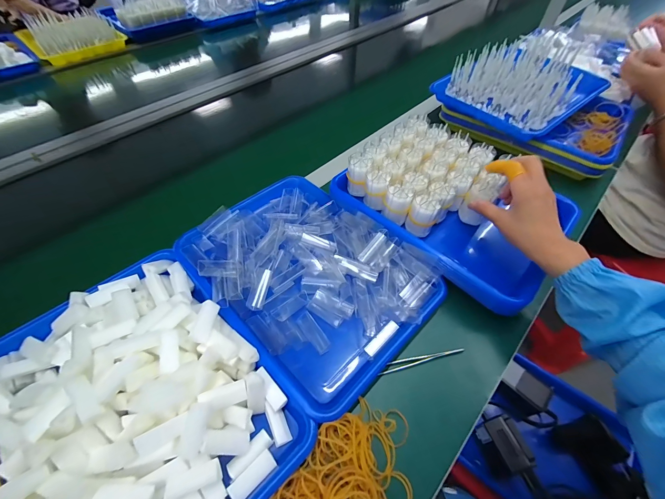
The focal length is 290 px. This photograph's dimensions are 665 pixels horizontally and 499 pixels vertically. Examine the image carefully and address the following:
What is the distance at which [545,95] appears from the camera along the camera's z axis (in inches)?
23.72

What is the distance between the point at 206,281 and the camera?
1.282 feet

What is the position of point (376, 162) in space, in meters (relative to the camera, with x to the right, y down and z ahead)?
(0.070, -0.136, 0.462)

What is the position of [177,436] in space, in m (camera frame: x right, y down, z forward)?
(-0.145, 0.175, 0.275)

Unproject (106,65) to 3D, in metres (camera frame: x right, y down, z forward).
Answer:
(-0.788, -0.639, 1.023)

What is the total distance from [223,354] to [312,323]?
114 mm

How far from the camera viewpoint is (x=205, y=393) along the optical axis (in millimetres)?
293

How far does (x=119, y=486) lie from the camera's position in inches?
10.10

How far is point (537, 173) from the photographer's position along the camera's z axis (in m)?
0.37

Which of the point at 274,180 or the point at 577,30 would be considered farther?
the point at 274,180

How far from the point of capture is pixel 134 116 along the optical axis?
1525mm

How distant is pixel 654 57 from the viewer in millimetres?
658

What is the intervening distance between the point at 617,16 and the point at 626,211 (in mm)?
859

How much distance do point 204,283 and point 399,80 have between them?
1.69m

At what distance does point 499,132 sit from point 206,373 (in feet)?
2.17

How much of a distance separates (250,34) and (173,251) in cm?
129.7

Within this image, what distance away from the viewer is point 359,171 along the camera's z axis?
0.46 m

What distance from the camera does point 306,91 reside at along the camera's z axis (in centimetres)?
215.3

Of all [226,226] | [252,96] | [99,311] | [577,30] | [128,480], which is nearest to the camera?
[128,480]

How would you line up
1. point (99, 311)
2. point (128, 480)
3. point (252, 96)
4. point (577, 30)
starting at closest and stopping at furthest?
point (128, 480), point (99, 311), point (577, 30), point (252, 96)

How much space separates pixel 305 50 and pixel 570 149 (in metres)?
1.82

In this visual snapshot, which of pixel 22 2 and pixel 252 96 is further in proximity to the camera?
pixel 252 96
